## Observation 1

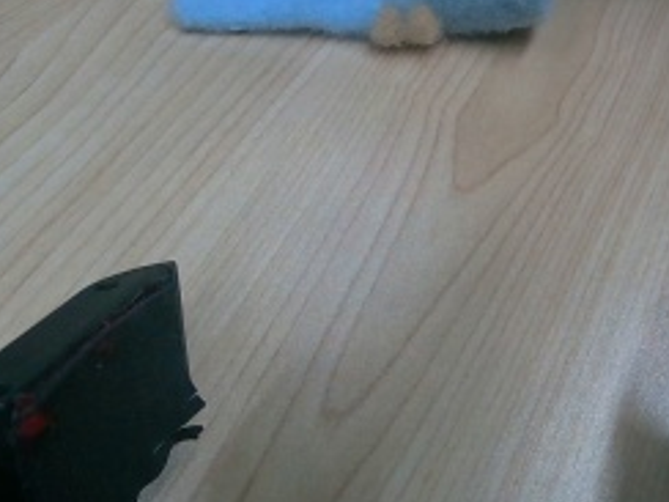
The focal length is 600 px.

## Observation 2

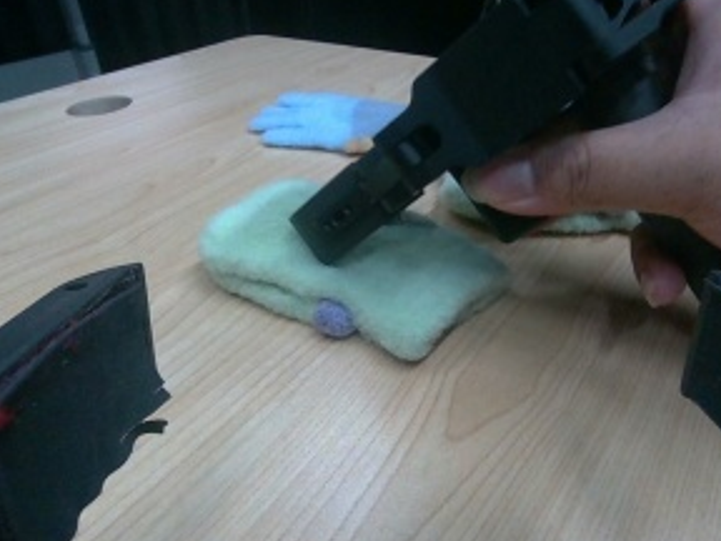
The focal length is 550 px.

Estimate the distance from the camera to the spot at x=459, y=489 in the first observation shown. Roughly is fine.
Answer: Approximately 10 cm
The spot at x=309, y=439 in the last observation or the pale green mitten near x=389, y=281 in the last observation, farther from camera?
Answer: The pale green mitten near x=389, y=281 in the last observation
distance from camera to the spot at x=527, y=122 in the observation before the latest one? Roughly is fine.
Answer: Approximately 14 cm
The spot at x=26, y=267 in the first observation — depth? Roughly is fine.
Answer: Approximately 14 cm
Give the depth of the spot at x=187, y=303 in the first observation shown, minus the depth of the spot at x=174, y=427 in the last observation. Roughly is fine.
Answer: -4 cm
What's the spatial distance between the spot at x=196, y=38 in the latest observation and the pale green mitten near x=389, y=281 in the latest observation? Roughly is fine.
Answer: Approximately 137 cm
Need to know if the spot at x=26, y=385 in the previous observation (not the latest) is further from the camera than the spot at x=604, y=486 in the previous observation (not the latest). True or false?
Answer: False
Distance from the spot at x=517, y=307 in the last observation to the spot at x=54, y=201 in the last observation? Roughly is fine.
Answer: Approximately 25 cm
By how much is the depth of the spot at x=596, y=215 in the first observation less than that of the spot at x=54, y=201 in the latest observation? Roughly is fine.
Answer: 17 cm
